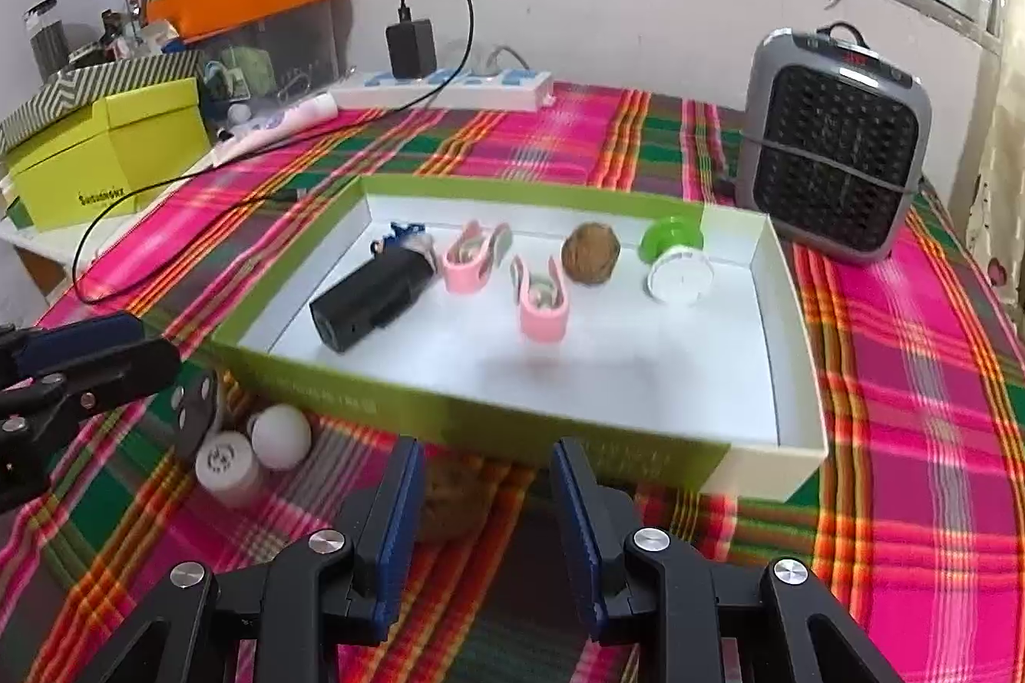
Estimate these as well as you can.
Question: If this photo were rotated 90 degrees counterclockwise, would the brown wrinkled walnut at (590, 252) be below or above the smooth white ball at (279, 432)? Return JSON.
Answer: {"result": "above"}

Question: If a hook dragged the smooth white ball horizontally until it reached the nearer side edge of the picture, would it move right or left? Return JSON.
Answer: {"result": "left"}

